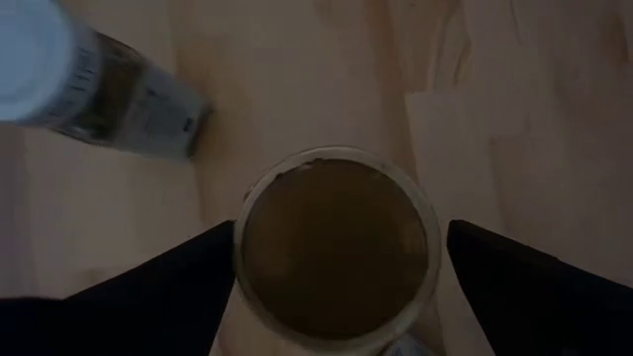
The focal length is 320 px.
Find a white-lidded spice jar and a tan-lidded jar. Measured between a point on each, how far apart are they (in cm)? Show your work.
White-lidded spice jar: at (84, 89), depth ≈ 10.4 cm
Tan-lidded jar: at (337, 228), depth ≈ 9.0 cm
Offset across the image ≈ 9.3 cm
Depth offset = 10.4 − 9.0 = 1.4 cm
Straight-line distance = √(offset across the image² + depth offset²) = √(9.3² + 1.4²) = 9.4 cm
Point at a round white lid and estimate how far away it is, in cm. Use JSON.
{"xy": [36, 26], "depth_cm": 9.8}
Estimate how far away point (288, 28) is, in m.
0.203
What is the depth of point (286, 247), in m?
0.090
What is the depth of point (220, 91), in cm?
20.4
